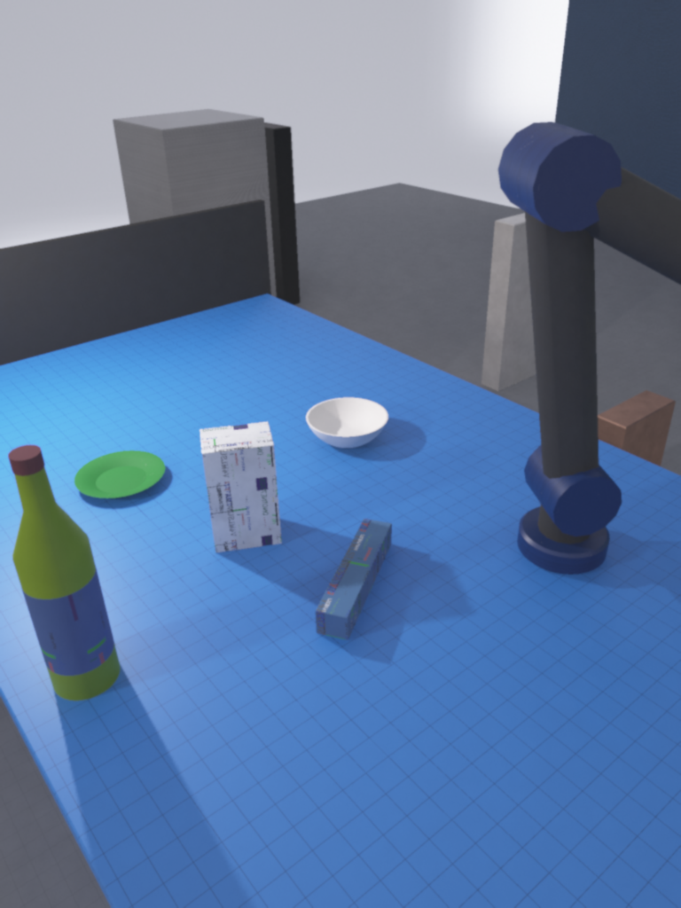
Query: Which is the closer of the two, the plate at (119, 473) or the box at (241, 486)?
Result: The box.
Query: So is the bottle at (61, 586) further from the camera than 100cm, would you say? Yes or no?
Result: No.
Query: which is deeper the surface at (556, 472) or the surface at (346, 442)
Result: The surface at (346, 442).
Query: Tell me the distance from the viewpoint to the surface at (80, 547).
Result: 76.1cm.
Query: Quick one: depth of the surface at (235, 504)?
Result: 102.1cm.
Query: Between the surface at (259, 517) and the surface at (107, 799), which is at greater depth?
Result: The surface at (259, 517).
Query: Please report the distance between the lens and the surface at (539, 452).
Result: 100.7cm.
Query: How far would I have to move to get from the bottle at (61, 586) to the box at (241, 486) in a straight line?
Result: 30.8cm.
